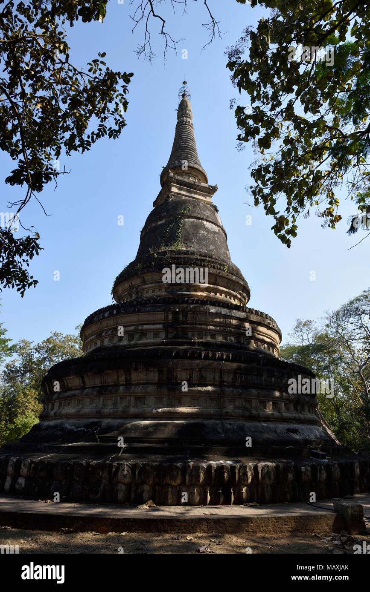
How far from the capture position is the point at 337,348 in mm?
29172

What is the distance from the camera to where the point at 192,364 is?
858 cm

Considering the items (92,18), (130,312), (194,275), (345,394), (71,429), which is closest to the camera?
(92,18)

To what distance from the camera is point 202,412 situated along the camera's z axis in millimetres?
8227

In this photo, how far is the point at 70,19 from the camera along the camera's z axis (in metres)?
6.02

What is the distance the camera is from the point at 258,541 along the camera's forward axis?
4703 millimetres

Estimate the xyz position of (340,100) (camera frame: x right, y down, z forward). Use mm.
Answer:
(3038, -3827, 6895)

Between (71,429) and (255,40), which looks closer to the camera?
(255,40)

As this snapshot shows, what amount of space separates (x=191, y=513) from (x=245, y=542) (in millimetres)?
953

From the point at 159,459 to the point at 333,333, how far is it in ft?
88.7

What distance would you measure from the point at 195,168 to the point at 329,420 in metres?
20.1

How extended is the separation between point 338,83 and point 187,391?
6.93 meters

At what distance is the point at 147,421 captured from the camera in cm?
804

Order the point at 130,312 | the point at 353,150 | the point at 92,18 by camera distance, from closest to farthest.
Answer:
1. the point at 92,18
2. the point at 353,150
3. the point at 130,312

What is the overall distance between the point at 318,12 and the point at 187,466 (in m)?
7.79

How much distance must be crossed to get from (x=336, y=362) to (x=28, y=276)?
90.7ft

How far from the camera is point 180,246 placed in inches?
579

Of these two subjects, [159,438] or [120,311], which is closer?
[159,438]

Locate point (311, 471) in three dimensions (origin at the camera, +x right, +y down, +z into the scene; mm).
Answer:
(2414, 3353, 6715)

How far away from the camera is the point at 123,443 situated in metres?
7.32

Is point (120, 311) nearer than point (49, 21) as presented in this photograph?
No

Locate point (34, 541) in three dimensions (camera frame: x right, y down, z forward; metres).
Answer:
(-1.92, 3.15, 4.50)

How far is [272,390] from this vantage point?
927 cm
